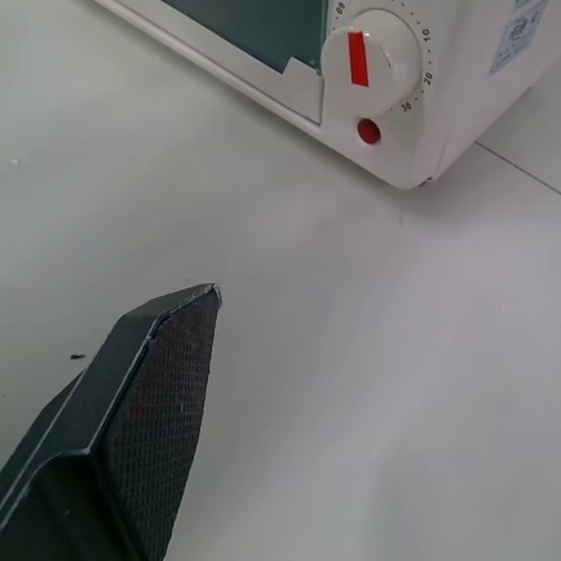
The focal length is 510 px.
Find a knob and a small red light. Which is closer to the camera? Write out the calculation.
Knob: pixel (372, 58), depth: about 19.2 cm
Small red light: pixel (367, 129), depth: about 22.9 cm
Compare the depths: 19.2 < 22.9
Closer to the camera: knob
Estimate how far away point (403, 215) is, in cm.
26.5
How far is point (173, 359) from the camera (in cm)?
7.7
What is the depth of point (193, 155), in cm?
28.2
